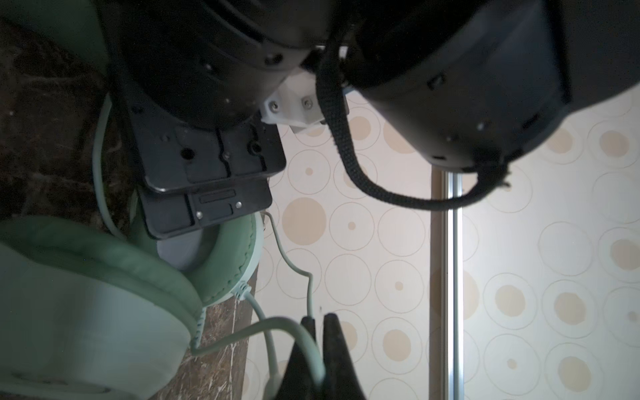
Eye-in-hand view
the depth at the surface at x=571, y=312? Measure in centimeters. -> 45.2 centimeters
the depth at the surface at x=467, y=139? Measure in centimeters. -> 7.6 centimeters
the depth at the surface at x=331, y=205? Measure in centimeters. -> 52.8 centimeters
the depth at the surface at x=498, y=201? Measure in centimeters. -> 49.7 centimeters
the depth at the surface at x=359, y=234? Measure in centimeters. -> 51.4 centimeters
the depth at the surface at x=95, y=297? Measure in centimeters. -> 9.3 centimeters
